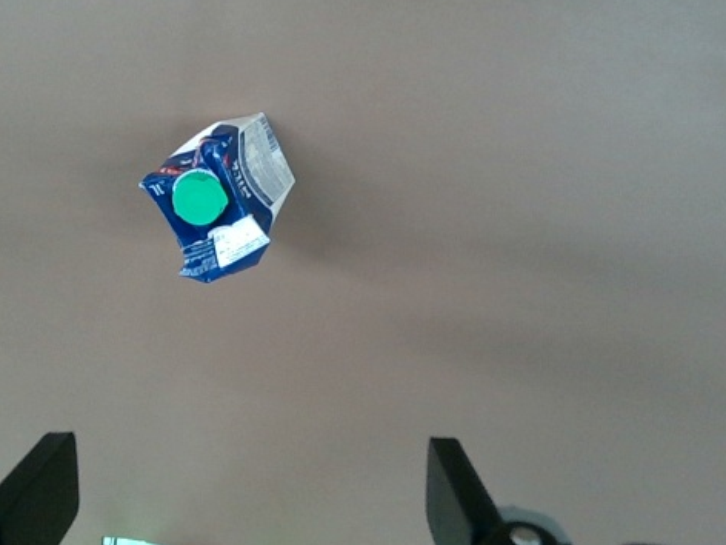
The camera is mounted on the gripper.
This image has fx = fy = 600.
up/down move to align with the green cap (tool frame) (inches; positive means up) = +2
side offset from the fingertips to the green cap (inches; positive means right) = -2
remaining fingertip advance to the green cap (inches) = 8
